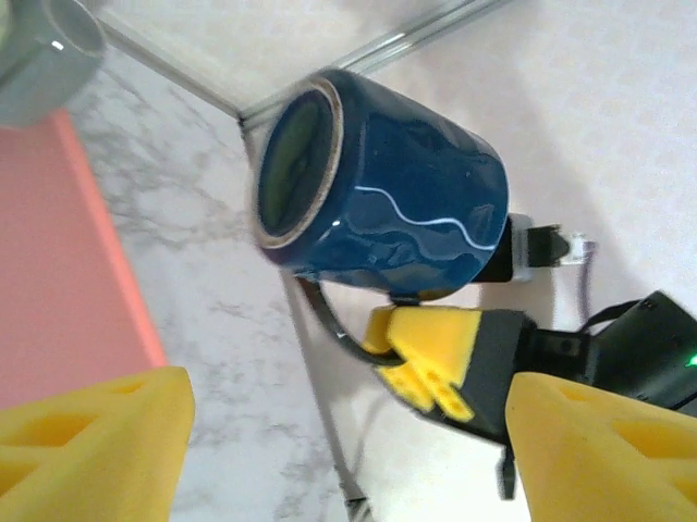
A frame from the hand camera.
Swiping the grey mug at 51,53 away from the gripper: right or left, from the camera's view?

left

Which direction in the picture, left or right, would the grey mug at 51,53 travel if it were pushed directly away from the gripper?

left

